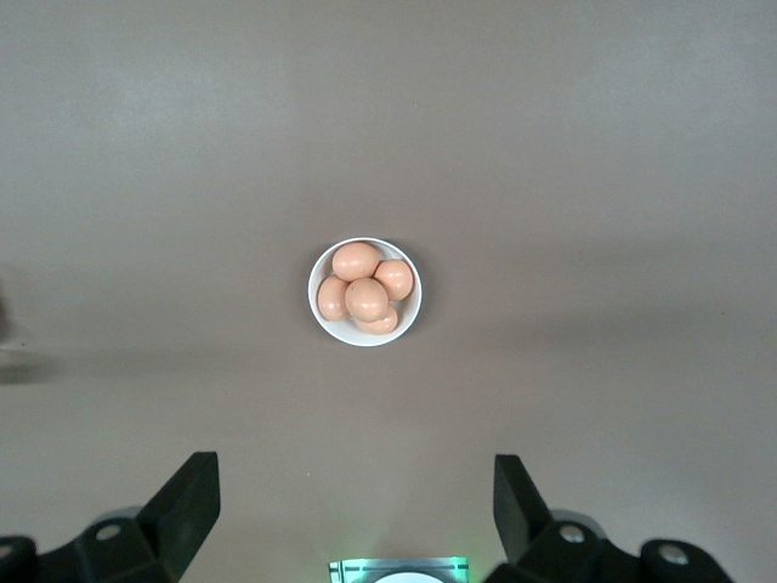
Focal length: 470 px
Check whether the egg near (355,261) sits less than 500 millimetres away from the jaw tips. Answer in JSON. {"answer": true}
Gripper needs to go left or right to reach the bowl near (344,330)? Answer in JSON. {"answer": "left"}
